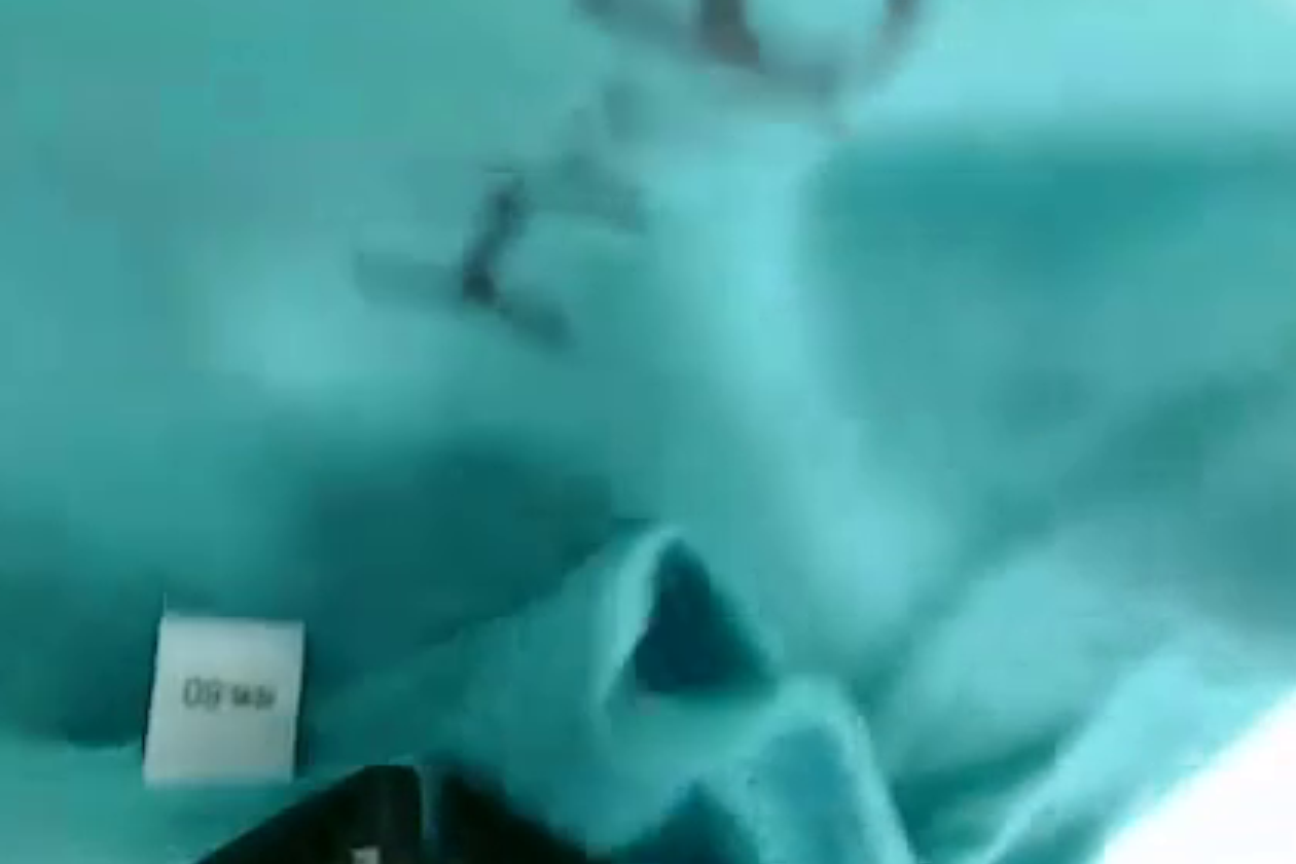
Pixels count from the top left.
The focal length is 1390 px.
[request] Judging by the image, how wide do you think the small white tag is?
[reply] 15 millimetres
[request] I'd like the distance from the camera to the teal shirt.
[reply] 131 millimetres
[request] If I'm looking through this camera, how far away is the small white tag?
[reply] 140 millimetres
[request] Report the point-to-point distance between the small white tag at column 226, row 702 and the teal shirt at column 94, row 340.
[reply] 37 millimetres
